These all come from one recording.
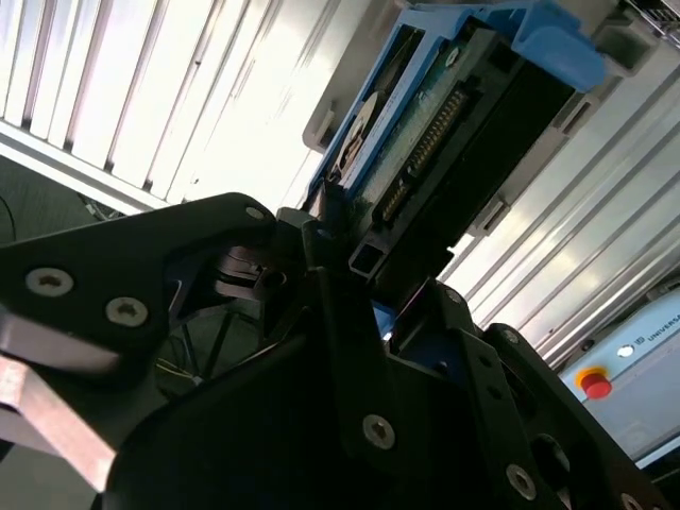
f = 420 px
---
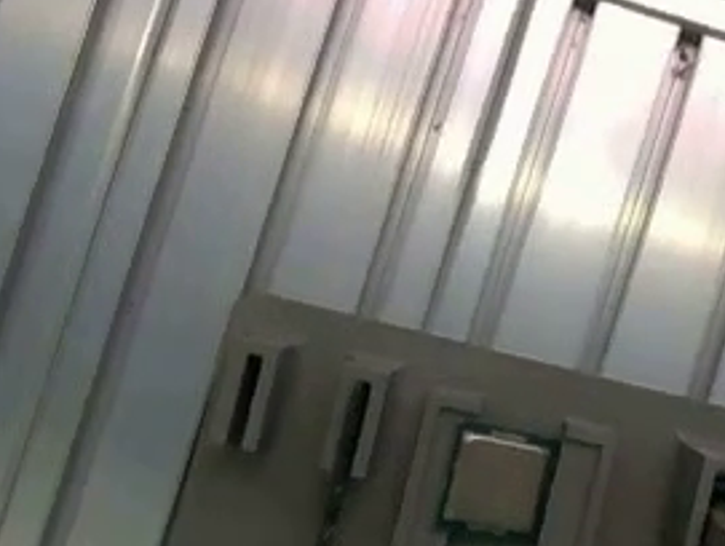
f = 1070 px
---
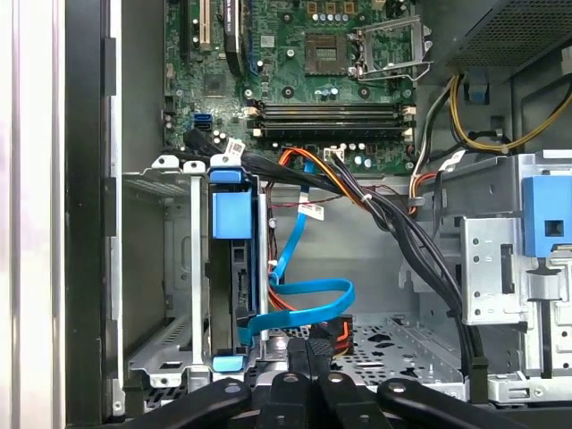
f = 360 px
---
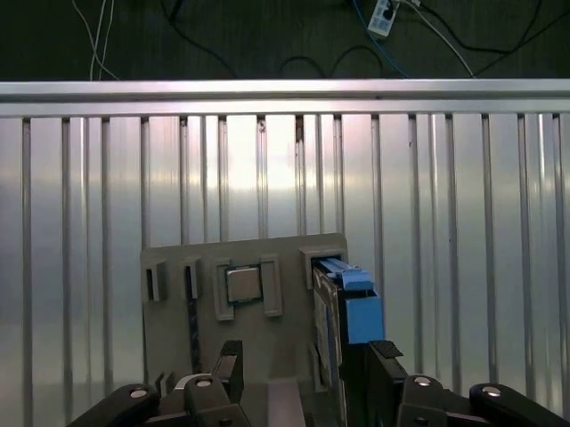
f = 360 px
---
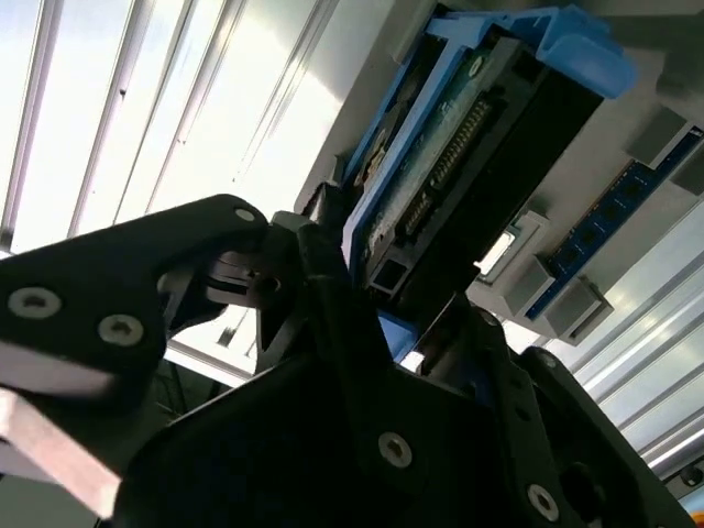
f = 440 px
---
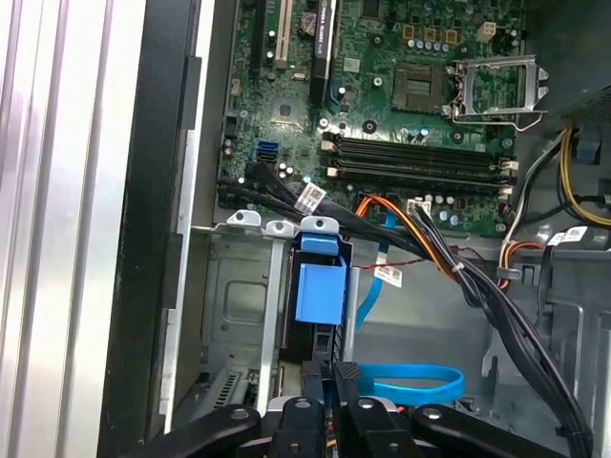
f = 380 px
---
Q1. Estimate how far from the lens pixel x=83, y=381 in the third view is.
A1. Depth: 180 millimetres.

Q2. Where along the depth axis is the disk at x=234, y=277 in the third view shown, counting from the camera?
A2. It's roughly 205 millimetres from the lens.

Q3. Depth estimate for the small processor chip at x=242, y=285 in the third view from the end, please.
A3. Depth: 344 millimetres.

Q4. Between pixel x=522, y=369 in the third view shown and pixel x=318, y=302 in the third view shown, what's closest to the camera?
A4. Pixel x=522, y=369 in the third view shown, it seems.

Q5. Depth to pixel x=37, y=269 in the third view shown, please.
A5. Roughly 353 millimetres from the viewpoint.

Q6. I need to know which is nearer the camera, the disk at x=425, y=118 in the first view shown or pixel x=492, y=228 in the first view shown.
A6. The disk at x=425, y=118 in the first view shown, I think.

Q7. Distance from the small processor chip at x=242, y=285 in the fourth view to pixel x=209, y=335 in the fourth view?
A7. Straight line: 62 millimetres.

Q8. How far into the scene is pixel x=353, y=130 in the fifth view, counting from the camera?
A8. Pixel x=353, y=130 in the fifth view sits about 241 millimetres away.

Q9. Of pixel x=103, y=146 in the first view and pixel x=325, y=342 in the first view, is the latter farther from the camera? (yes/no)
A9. No

